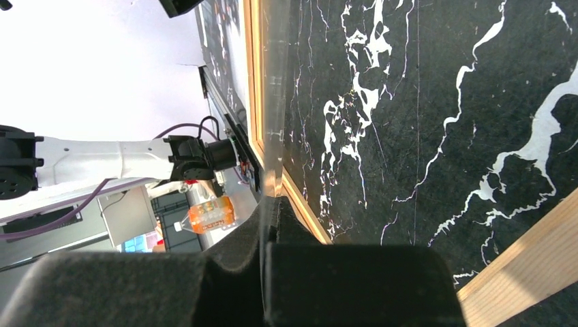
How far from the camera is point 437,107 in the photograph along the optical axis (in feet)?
0.480

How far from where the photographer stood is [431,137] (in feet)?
0.507

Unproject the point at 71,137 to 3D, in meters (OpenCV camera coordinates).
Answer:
(-0.573, -0.075, 0.770)

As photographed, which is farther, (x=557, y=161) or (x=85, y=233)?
(x=85, y=233)

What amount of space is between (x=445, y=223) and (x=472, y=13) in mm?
105

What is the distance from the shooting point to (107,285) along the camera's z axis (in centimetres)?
3.1

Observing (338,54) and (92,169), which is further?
(92,169)

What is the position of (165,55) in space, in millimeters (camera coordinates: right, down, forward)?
(-310, -279, 737)

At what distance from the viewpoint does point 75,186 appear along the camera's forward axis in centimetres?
48.7

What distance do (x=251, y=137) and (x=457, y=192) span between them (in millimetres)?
321

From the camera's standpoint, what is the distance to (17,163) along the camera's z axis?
15.83 inches

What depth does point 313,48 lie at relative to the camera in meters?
0.239

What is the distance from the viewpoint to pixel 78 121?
75.0 centimetres

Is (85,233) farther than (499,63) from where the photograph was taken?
Yes

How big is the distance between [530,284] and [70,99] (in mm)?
887

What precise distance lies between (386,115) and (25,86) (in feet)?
2.679

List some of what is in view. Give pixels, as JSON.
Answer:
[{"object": "clear pane", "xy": [272, 102]}]

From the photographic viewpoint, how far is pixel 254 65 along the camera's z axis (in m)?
0.352
